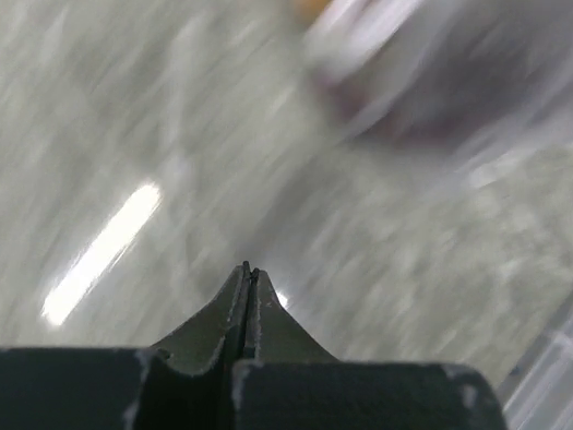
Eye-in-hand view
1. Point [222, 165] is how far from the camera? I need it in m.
0.258
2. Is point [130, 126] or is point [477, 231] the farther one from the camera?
point [477, 231]
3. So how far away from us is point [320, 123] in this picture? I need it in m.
0.270
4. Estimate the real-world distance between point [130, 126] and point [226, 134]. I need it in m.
0.056
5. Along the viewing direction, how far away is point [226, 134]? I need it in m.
0.258
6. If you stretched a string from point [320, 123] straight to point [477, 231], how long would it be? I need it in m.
0.129
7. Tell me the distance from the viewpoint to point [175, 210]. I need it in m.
0.252
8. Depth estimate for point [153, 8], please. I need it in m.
0.250
